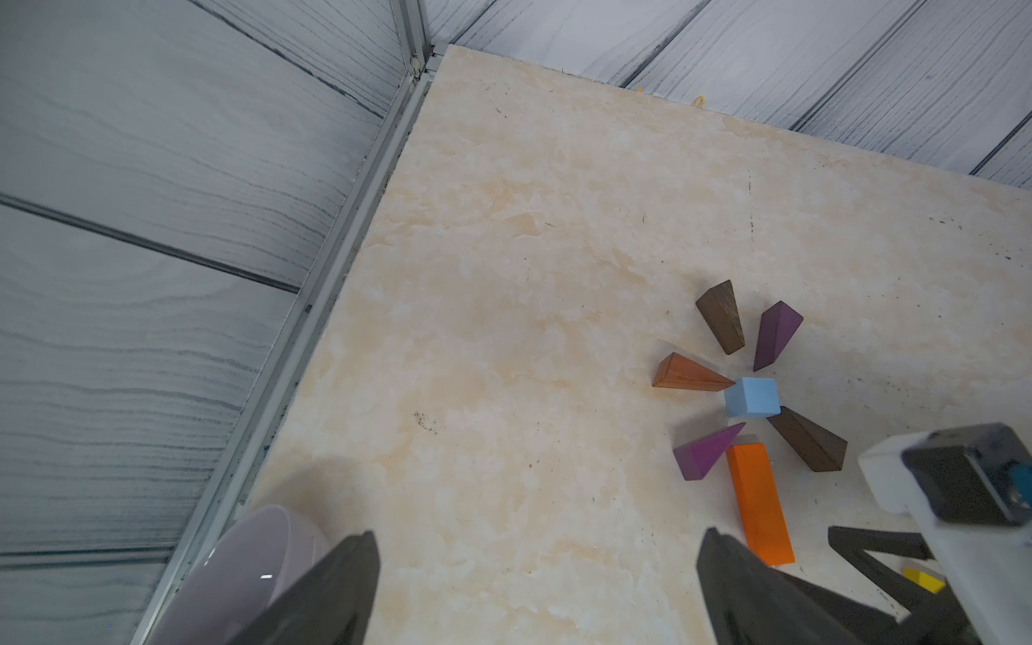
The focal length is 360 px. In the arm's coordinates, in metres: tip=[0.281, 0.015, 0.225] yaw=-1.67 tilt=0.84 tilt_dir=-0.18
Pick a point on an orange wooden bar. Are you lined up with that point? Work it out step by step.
Orange wooden bar: pixel (765, 525)
Where the gripper would land if lowered vertically: (506, 510)
Offset right in the picture ≈ 0.209 m
Offset up in the picture ≈ -0.010 m
Picture right, in the arm's axes = (cos(yaw), sin(yaw)) = (cos(-1.67), sin(-1.67)) = (-0.099, -0.995)
Picture up, in the arm's axes = (-sin(yaw), cos(yaw)) = (0.995, -0.099)
Move = offset right × picture right + offset up × picture up = 0.209 × (-0.099, -0.995) + (-0.010) × (0.995, -0.099) = (-0.031, -0.207) m
New position = tip + move = (0.281, 0.015) + (-0.031, -0.207) = (0.250, -0.192) m
Distance to move = √((-0.031)² + (-0.207)²) = 0.209 m
Lined up (within 0.02 m)? 0.209 ≥ 0.02, so no
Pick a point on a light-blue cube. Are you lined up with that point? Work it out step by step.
Light-blue cube: pixel (750, 397)
Where the gripper would land if lowered vertically: (506, 510)
Offset right in the picture ≈ 0.206 m
Offset up in the picture ≈ 0.084 m
Picture right, in the arm's axes = (cos(yaw), sin(yaw)) = (cos(-1.67), sin(-1.67)) = (-0.099, -0.995)
Picture up, in the arm's axes = (-sin(yaw), cos(yaw)) = (0.995, -0.099)
Move = offset right × picture right + offset up × picture up = 0.206 × (-0.099, -0.995) + 0.084 × (0.995, -0.099) = (0.063, -0.213) m
New position = tip + move = (0.281, 0.015) + (0.063, -0.213) = (0.344, -0.198) m
Distance to move = √(0.063² + (-0.213)²) = 0.222 m
Lined up (within 0.02 m)? 0.222 ≥ 0.02, so no
